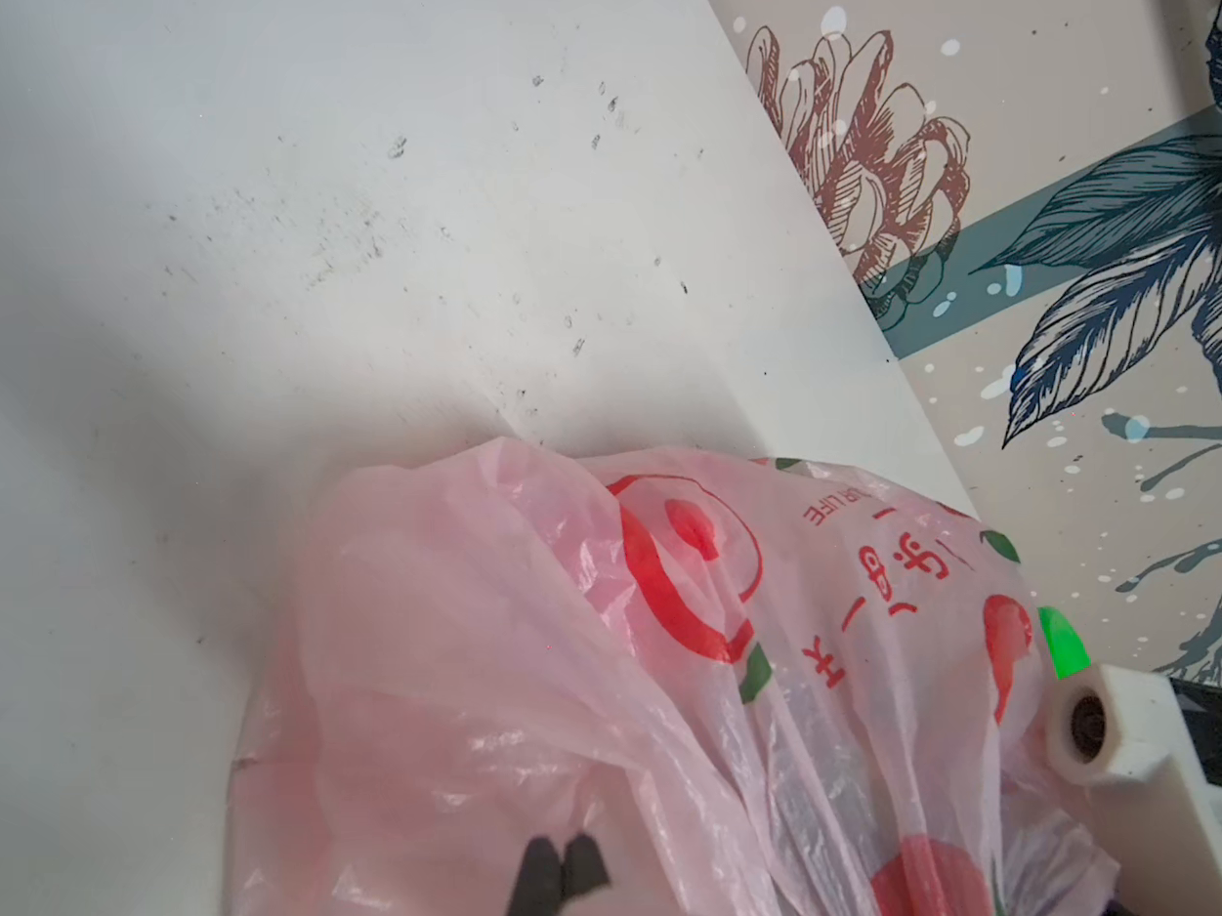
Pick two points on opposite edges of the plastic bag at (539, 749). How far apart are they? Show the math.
Actual span ≈ 24.4 cm
Endpoints: (229, 809), (1045, 652)
Span in the image = √((1045 − 229)² + (809 − 652)²) = 831 px
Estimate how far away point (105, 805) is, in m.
0.136
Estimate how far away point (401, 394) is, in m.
0.212
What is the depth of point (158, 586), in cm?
15.2
